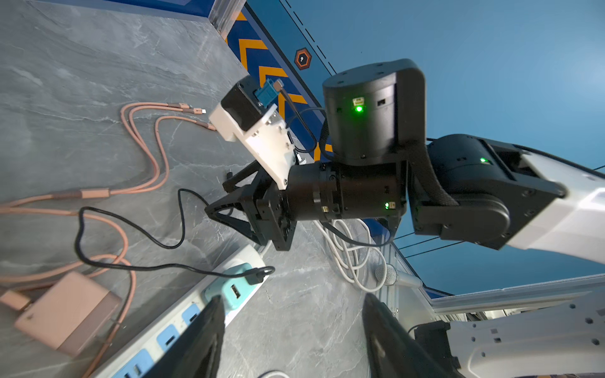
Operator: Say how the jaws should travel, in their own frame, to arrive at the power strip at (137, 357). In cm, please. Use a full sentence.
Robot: The three-part move needed to put the fingertips on the power strip at (137, 357) is 13.1 cm left, 11.0 cm down and 3.3 cm forward.
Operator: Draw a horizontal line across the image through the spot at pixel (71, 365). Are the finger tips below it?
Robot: No.
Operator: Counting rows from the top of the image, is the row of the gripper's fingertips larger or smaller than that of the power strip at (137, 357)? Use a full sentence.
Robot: The row number is smaller for the gripper's fingertips.
